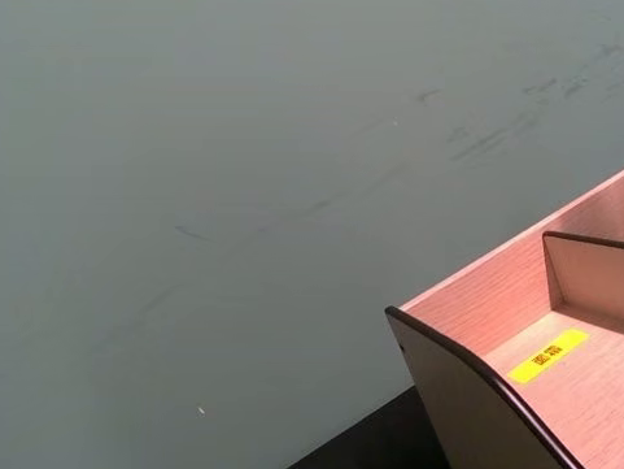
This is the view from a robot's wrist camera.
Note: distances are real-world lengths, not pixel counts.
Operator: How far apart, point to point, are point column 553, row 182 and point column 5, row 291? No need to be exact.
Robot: 16 in.
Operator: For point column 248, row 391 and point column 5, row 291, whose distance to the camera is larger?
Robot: Point column 248, row 391.
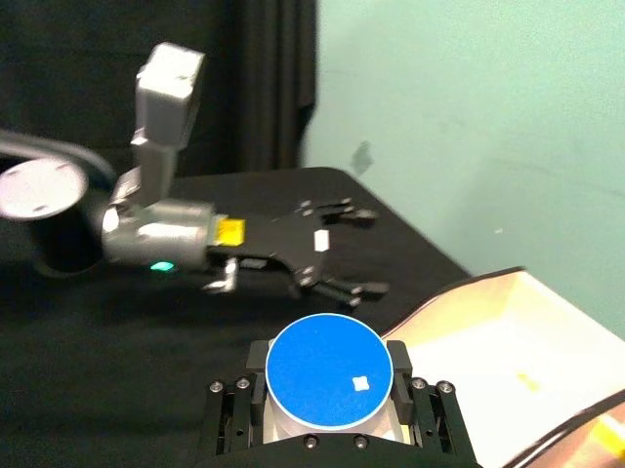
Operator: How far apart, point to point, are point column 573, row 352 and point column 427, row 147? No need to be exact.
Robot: 15 in.
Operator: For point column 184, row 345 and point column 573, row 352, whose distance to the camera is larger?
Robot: Point column 184, row 345.
